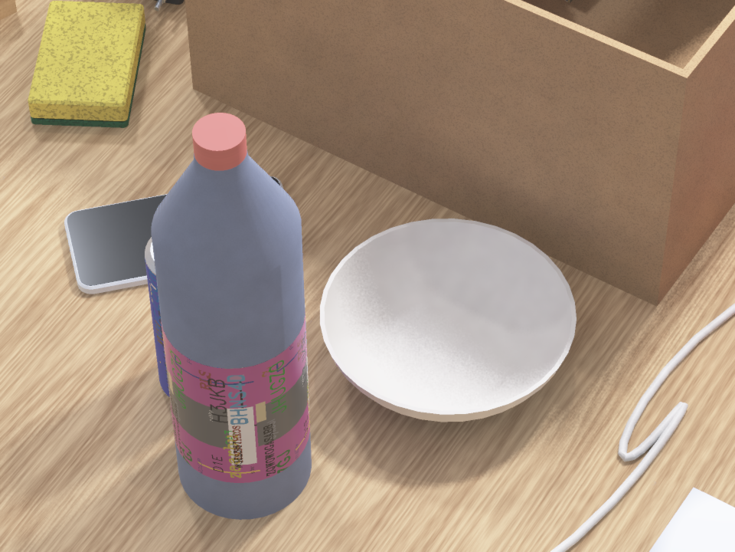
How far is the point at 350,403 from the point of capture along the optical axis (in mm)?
1574

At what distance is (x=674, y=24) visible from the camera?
1814 mm

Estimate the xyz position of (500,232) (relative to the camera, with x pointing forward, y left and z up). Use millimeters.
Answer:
(1617, -92, 30)

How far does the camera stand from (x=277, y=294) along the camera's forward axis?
1363 mm

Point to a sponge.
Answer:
[87, 64]

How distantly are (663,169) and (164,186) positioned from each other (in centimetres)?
38.5

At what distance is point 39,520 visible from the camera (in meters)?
1.513

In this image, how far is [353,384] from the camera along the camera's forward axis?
5.049ft

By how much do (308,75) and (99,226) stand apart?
18.5 centimetres

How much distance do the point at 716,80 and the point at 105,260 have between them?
44.7 centimetres

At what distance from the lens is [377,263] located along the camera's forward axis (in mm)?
1621

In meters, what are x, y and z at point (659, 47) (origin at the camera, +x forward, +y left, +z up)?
(1.797, -0.225, 0.176)

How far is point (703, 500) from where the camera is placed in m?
1.514

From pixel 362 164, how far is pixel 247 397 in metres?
0.343

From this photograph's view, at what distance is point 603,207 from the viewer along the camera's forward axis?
1591 mm

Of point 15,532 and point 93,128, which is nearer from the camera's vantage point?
point 15,532

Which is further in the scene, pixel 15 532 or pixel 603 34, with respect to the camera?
pixel 603 34

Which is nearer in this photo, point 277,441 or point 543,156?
point 277,441
